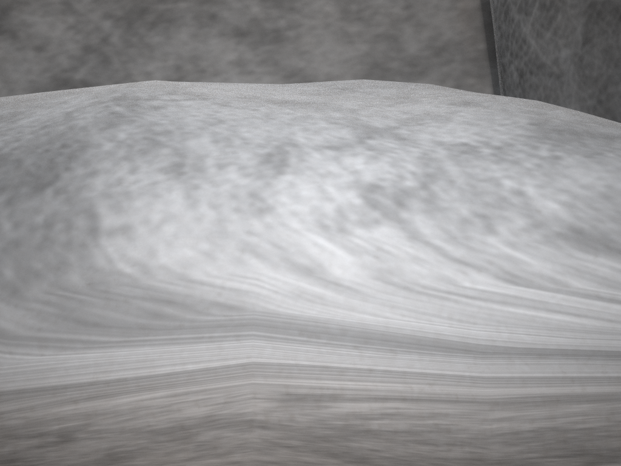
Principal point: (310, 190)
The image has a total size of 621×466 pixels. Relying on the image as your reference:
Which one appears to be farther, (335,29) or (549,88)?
(335,29)

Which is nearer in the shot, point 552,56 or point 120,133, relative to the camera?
point 120,133

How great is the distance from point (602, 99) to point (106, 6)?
1.24 feet

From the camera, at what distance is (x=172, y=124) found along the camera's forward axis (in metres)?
0.20

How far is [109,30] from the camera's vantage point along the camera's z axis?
44 cm

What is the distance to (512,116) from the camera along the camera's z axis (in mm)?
214

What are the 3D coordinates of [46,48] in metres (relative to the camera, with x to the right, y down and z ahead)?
(-0.22, -0.12, 0.45)

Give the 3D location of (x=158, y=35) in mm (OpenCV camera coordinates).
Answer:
(-125, -128, 442)

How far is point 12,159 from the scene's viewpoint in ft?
0.60

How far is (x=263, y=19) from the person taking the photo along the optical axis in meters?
0.44

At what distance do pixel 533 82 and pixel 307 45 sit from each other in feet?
0.58

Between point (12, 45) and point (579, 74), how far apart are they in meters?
0.44

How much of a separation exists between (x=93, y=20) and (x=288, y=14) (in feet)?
0.53

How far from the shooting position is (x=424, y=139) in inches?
7.8

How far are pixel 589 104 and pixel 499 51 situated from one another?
0.29ft

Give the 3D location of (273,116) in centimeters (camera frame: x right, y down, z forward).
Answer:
(-1, -3, 21)

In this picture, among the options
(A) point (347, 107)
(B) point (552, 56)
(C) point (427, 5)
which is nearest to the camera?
(A) point (347, 107)

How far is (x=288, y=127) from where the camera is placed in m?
0.20

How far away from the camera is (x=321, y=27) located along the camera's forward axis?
437mm

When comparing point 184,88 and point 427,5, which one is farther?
point 427,5

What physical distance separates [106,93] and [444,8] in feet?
1.00

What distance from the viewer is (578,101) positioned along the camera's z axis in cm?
34

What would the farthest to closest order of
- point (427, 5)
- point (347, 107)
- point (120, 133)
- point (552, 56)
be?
point (427, 5)
point (552, 56)
point (347, 107)
point (120, 133)
